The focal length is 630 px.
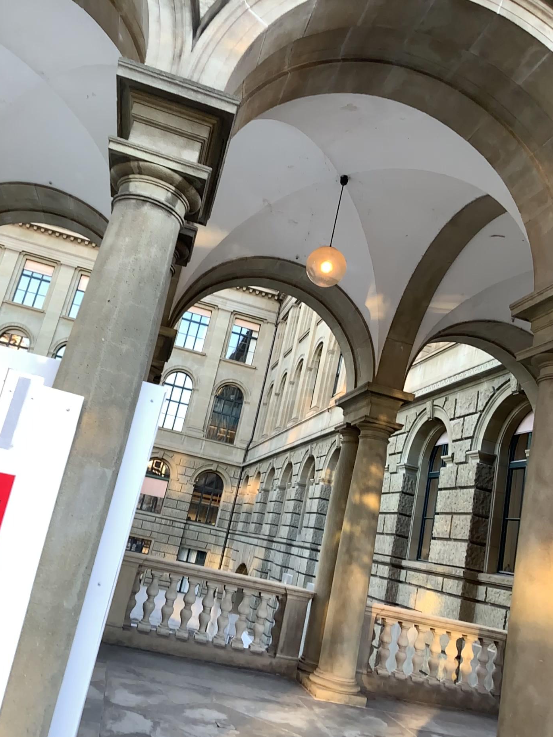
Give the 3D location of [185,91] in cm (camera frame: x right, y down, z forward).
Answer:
(-45, -138, 312)

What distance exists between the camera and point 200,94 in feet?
10.3

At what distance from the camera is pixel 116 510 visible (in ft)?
9.74

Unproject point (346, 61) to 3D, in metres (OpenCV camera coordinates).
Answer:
(0.49, -2.15, 4.41)

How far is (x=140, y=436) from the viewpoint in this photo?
10.5 feet

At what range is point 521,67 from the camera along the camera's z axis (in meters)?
4.09

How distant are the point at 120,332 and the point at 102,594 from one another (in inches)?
51.7

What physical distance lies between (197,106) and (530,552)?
3.22 metres

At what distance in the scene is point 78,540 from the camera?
110 inches

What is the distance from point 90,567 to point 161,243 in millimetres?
1577

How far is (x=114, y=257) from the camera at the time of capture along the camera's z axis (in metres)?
3.03

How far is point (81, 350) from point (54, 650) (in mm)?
1301

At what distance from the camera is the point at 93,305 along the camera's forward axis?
9.76 feet

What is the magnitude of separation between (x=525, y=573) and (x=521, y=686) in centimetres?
67

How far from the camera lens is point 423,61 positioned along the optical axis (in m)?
4.42

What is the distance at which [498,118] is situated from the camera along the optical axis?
4.53m

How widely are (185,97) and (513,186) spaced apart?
2.81 meters

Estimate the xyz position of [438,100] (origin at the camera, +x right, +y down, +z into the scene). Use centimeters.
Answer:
(120, -199, 468)
